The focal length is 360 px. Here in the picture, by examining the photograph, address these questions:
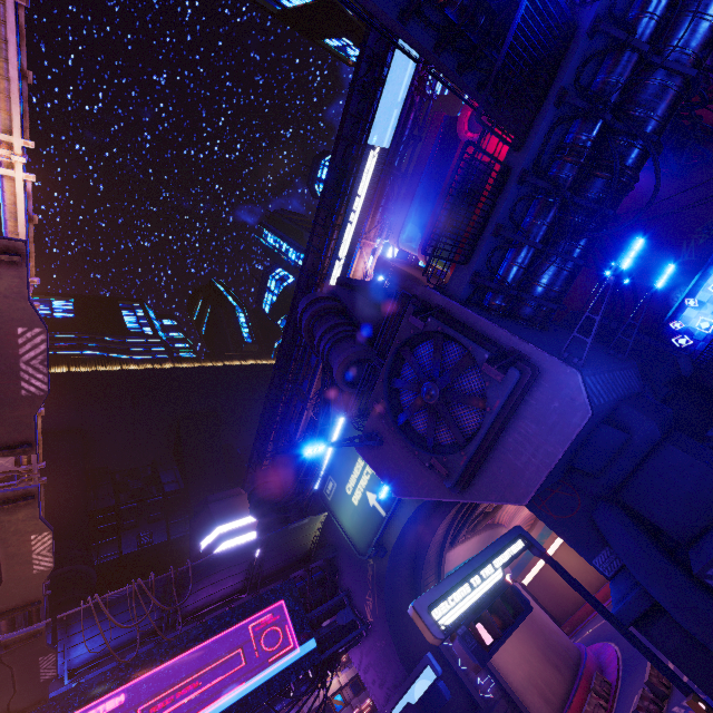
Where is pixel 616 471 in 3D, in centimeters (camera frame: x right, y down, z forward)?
(760, 337, 1041)

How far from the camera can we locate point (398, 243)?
135 feet

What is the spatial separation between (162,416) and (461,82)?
79.7m

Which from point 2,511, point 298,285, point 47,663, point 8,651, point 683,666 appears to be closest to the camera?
point 2,511

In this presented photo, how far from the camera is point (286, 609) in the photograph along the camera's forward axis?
20.3m

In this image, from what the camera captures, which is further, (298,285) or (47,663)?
(298,285)

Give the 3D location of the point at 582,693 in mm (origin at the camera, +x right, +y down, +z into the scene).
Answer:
(14426, 21550, 22797)

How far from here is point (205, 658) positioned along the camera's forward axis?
17297mm

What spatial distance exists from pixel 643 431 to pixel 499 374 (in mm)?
4669

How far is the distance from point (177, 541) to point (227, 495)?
97.1 feet

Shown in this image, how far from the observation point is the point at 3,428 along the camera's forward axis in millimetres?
6266

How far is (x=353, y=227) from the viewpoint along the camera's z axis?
142ft

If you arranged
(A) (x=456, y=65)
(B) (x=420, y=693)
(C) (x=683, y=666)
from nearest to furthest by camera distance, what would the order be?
(C) (x=683, y=666)
(A) (x=456, y=65)
(B) (x=420, y=693)

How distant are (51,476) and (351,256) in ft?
212

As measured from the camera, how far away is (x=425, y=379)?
36.4 ft

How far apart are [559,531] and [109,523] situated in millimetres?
78973

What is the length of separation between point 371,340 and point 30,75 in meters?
17.3

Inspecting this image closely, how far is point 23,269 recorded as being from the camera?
5.30m

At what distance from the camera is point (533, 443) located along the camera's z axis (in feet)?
31.1

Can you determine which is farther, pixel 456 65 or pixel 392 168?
pixel 392 168

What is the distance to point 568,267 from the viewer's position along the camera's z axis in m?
11.4

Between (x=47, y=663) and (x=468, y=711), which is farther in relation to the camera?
(x=468, y=711)

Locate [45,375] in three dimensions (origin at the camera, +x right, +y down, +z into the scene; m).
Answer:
(-5.40, 0.34, 6.18)
